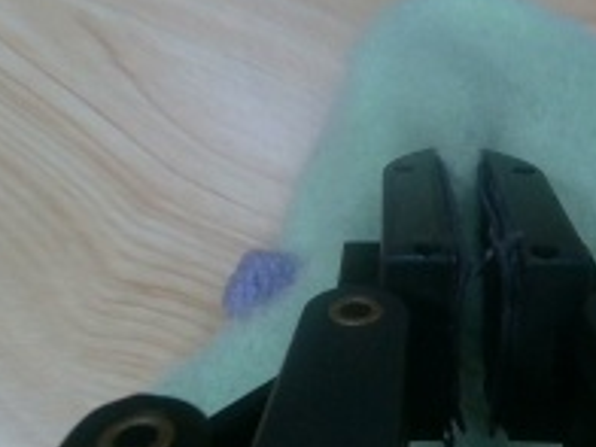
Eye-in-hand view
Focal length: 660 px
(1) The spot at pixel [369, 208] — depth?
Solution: approx. 11.8 cm
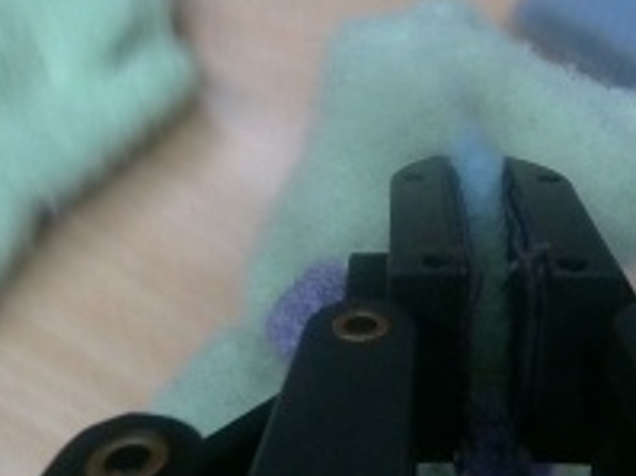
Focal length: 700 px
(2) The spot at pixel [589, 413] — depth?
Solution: approx. 7.4 cm
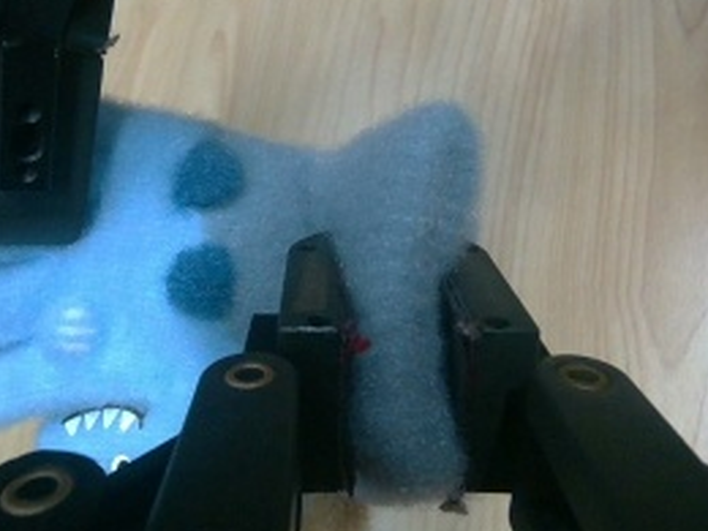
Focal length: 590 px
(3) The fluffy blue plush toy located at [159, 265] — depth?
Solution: approx. 10.4 cm
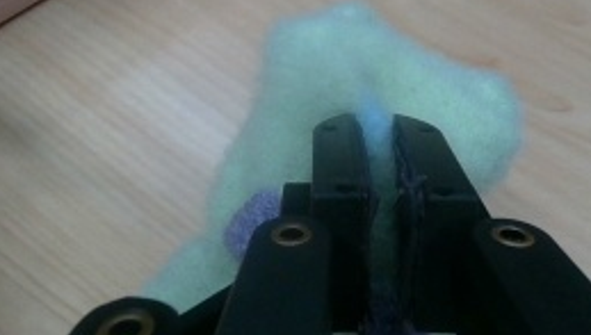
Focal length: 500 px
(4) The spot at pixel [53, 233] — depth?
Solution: approx. 19.8 cm
